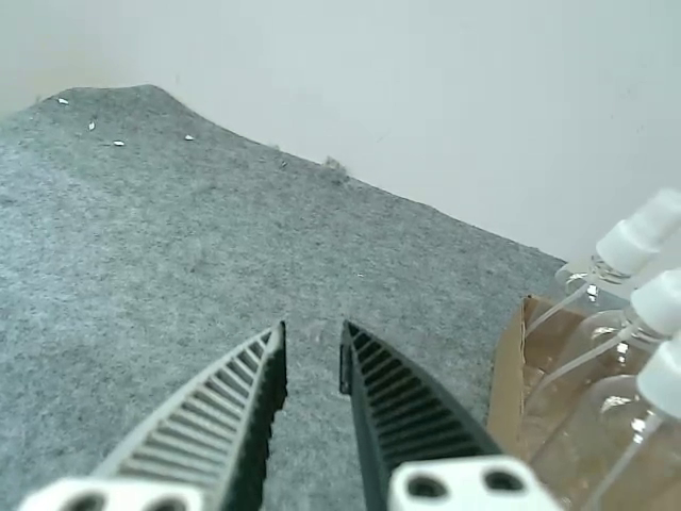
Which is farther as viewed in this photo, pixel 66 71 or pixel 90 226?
pixel 66 71

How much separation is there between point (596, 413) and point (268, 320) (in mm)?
162

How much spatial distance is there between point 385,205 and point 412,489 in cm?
30.2

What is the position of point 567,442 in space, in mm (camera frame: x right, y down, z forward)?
(94, 75, 201)

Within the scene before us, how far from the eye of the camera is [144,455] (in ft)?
0.269

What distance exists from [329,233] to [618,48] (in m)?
0.268

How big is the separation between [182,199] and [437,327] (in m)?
0.191

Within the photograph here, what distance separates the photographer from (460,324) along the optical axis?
0.944 feet

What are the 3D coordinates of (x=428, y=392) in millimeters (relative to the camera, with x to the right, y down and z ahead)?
(18, 27, 99)

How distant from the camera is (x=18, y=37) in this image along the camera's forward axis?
499mm

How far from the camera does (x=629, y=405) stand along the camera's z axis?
17.6 cm

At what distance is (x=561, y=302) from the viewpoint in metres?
0.254

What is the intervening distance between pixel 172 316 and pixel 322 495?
0.395 feet

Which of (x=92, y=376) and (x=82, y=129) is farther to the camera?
(x=82, y=129)

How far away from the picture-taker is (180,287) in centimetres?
27.4

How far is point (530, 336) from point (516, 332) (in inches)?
0.55

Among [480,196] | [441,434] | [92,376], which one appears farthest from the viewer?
[480,196]

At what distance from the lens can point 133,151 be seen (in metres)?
0.364

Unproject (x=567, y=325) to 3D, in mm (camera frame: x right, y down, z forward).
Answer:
(118, 33, 252)

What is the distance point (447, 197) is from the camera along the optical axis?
1.479 ft

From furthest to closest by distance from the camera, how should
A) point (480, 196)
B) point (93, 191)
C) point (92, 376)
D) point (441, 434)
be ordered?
point (480, 196) → point (93, 191) → point (92, 376) → point (441, 434)

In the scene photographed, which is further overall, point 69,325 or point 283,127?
point 283,127

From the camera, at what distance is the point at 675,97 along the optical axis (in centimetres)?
37.5
